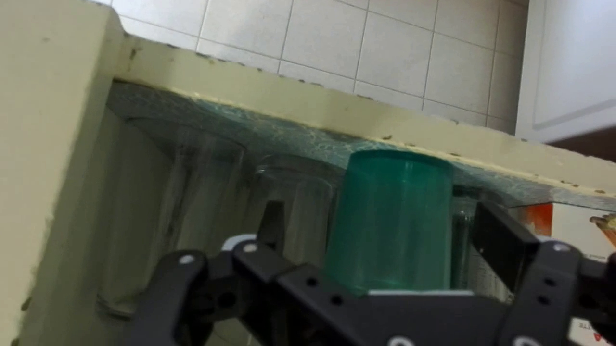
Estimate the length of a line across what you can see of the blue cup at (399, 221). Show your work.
Physical span ≈ 6.9 cm
Endpoints: (332, 219), (451, 224)
Apparent span = √((451 − 332)² + (224 − 219)²) = 119 px
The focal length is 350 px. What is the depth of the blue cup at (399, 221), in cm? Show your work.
Distance = focal length × physical span ÷ apparent span = 350 × 6.9 ÷ 119 = 20.3 cm
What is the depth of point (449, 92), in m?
0.542
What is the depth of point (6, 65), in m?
0.129
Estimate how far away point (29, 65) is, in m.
0.130
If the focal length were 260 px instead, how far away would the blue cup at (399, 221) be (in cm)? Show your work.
Distance = focal length × physical span ÷ apparent span = 260 × 6.9 ÷ 119 = 15.1 cm
